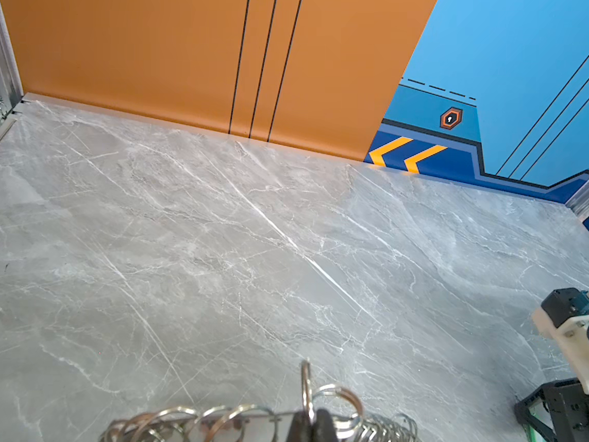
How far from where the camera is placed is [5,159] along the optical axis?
0.457 meters

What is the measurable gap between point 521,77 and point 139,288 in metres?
0.710

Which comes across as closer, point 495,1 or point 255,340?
point 255,340

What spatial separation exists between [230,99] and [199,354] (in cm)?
41.4

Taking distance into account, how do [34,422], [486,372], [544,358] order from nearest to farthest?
1. [34,422]
2. [486,372]
3. [544,358]

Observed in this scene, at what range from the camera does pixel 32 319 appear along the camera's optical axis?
34.0 centimetres

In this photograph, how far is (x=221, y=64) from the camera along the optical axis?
0.572m

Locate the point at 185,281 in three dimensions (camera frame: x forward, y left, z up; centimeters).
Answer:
(40.8, 12.6, -6.6)

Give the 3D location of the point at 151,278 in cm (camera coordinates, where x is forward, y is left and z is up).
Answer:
(40.0, 16.1, -6.1)

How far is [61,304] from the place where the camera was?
35.5cm

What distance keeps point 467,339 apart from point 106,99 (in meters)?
0.661

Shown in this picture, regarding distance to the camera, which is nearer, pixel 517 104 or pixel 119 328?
pixel 119 328

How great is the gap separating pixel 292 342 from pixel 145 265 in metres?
0.188

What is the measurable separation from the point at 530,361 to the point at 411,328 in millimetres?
184

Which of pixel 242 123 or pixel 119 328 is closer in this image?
pixel 119 328

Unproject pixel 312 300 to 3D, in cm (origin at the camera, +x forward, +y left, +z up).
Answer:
(43.5, -2.3, -9.5)

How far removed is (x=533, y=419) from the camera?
1.233 feet

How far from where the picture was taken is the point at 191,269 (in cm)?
42.0

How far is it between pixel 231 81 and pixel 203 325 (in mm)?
388

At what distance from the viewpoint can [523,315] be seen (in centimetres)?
51.9

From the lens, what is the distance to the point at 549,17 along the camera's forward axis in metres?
0.557

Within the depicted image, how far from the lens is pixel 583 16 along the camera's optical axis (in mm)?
559

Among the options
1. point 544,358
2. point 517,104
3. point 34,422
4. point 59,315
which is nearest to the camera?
point 34,422
